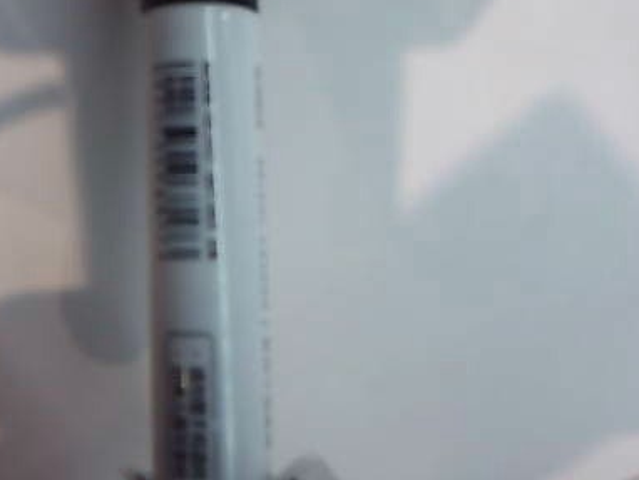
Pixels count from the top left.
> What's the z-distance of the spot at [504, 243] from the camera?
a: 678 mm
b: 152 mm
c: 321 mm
b
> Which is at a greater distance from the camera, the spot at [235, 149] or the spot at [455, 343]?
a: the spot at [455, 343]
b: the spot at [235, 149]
a
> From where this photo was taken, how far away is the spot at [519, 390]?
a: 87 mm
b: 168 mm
b
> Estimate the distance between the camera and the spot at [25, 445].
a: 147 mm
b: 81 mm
a
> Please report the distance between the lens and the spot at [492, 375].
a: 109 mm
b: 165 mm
b
